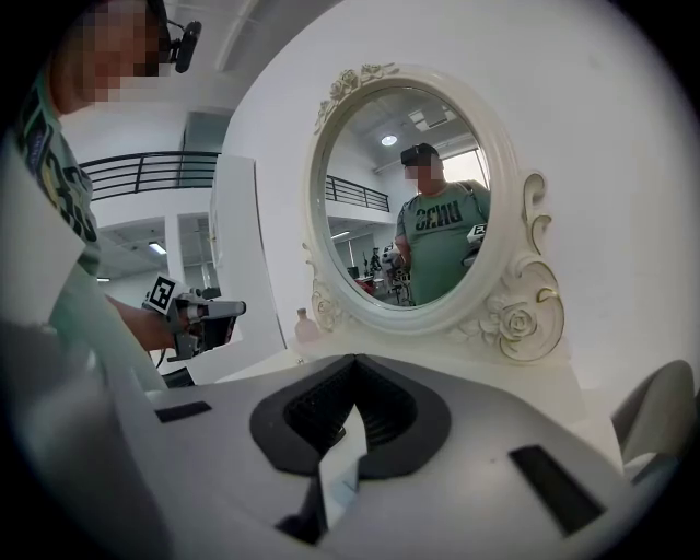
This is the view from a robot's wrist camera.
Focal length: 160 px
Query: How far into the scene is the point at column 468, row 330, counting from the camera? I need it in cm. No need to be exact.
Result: 27 cm
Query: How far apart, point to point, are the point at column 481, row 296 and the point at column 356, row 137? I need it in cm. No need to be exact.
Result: 50 cm
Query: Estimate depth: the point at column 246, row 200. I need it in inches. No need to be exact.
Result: 36 in
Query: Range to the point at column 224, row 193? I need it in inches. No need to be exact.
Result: 32 in
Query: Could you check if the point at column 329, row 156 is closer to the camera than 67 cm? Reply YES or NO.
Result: YES
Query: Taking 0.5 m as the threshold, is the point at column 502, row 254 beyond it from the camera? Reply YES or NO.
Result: NO
